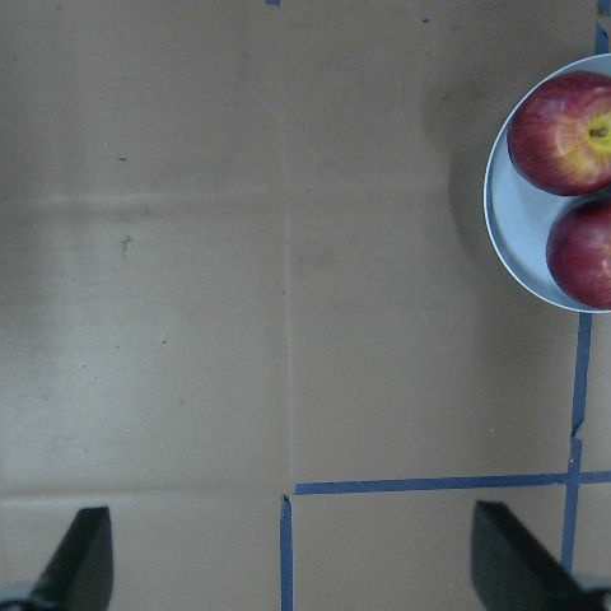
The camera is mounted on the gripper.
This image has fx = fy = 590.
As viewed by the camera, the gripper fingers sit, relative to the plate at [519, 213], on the left.
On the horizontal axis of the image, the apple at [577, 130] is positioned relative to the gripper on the right.
